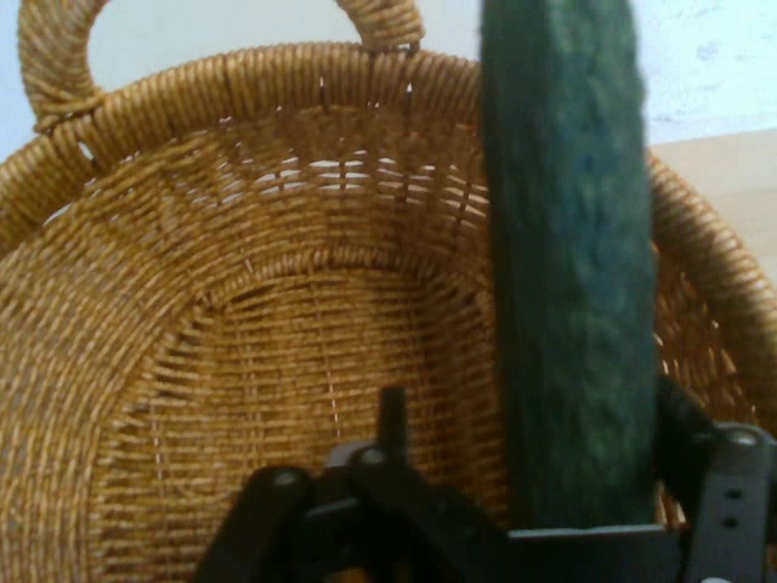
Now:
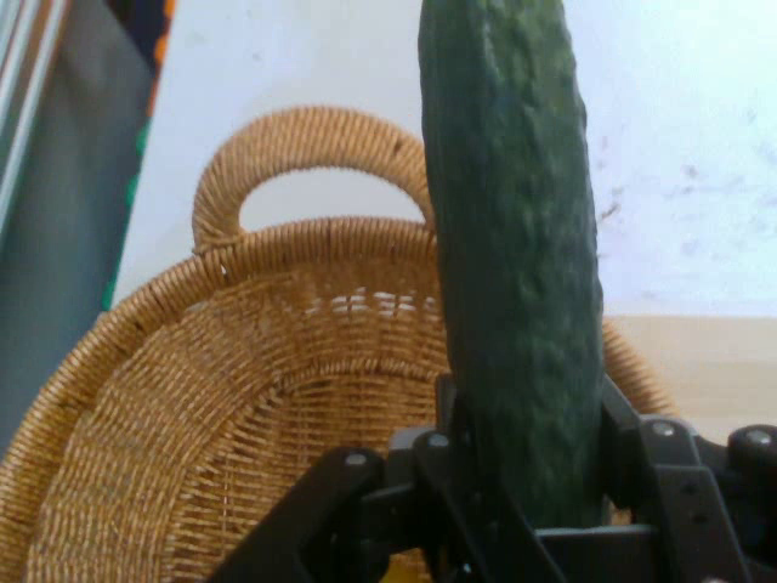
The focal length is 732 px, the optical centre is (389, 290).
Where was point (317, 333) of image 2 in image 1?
[244, 226]
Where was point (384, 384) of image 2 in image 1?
[342, 280]
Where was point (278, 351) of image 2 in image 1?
[196, 258]
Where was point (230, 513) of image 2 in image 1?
[166, 474]
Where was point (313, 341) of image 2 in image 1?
[241, 238]
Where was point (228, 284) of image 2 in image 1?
[100, 172]
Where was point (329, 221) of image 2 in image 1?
[224, 58]
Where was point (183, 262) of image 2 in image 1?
[25, 148]
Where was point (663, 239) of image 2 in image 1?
[671, 46]
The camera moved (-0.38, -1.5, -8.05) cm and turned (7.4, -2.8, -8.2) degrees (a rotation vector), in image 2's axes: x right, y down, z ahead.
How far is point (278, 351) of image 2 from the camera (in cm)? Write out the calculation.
In image 1: (196, 258)
Lens distortion: small
Without the rotation = (196, 258) rotated by (-7.4, 2.8, 8.2) degrees = (233, 328)
Parallax in x = 233 - 278 = -45 px
Pixels from centre = 233 - 389 = -156 px
Depth = (focal length * move right - pixels from centre * move ahead) / parallax = (732 * (-0.38) - (-156) * (-8.05)) / (-45) = (-278.16 - 1255.8) / (-45) = -1533.96 / (-45) = 34.1 cm
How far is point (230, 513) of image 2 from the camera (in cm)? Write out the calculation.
In image 1: (166, 474)
Lens distortion: small
Without the rotation = (166, 474) rotated by (-7.4, 2.8, 8.2) degrees = (165, 542)
Parallax in x = 165 - 230 = -65 px
Pixels from centre = 165 - 389 = -224 px
Depth = (focal length * move right - pixels from centre * move ahead) / parallax = (732 * (-0.38) - (-224) * (-8.05)) / (-65) = (-278.16 - 1803.2) / (-65) = -2081.36 / (-65) = 32.0 cm
